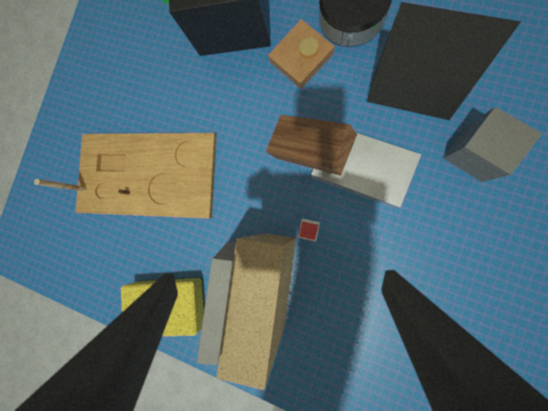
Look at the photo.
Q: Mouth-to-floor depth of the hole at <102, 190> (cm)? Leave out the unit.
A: 0.4
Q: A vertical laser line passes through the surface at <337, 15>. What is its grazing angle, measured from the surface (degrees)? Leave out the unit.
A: 90
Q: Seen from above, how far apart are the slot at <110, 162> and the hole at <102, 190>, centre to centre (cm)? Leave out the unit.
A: 4.1
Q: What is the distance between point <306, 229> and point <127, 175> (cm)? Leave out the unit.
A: 26.6
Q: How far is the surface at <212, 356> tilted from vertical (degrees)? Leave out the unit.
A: 76
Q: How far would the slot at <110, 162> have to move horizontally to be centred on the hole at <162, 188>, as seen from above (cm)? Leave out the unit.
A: 8.8
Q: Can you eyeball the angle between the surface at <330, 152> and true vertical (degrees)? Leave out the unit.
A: 63
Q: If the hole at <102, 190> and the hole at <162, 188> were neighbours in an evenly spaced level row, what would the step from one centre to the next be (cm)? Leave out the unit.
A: 9.2
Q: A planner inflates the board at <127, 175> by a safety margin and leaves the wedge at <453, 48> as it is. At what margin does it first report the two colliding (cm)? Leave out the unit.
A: 20.0
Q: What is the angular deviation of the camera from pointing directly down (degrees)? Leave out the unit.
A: 10
